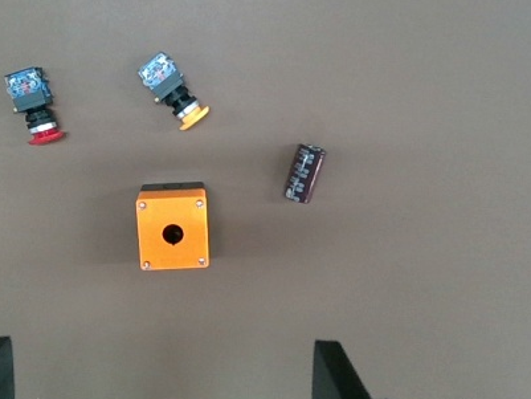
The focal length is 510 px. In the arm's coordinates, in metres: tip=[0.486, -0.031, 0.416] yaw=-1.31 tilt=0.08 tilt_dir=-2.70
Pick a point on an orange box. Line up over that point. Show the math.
Orange box: pixel (172, 227)
Where the gripper would land: (182, 147)
Offset right in the image: about -0.011 m
Offset up in the image: about -0.077 m
Image right, in the arm's axes = (cos(yaw), sin(yaw)) = (cos(-1.31), sin(-1.31)) = (0.258, -0.966)
Image up, in the arm's axes = (-sin(yaw), cos(yaw)) = (0.966, 0.258)
Move = offset right * image right + offset up * image up = -0.011 * (0.258, -0.966) + (-0.077) * (0.966, 0.258) = (-0.077, -0.009) m
New position = tip + move = (0.486, -0.031) + (-0.077, -0.009) = (0.409, -0.040) m
Length of the move = sqrt((-0.077)^2 + (-0.009)^2) = 0.078 m
Lined up before moving (within 0.02 m)? 0.078 >= 0.02, so no
